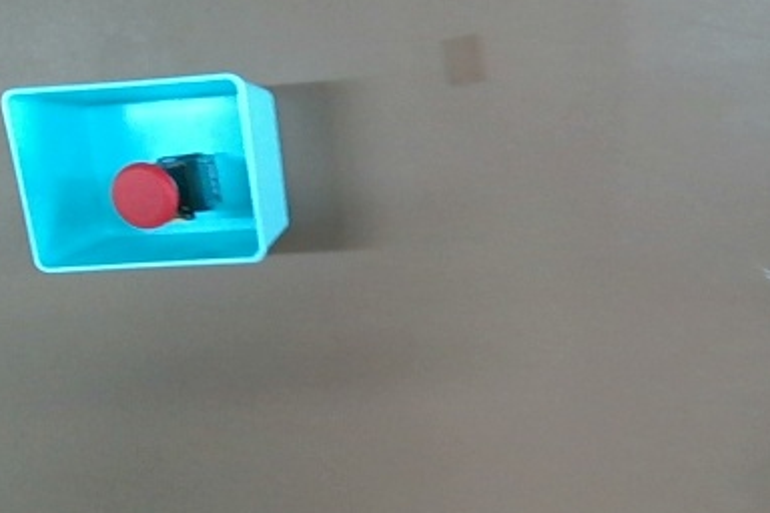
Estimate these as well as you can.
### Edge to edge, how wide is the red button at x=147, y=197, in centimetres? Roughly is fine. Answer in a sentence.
A gripper closing on the red button at x=147, y=197 needs an opening of about 4 cm.

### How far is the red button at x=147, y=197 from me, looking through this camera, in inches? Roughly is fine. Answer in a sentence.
The estimated depth of the red button at x=147, y=197 from the camera is 17 in.

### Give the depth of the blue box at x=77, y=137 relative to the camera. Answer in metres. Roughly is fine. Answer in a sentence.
The blue box at x=77, y=137 sits 0.50 m from the camera.

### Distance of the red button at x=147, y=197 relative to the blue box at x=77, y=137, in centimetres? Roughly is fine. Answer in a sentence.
The red button at x=147, y=197 lies at a distance from the blue box at x=77, y=137 of about 10 cm.

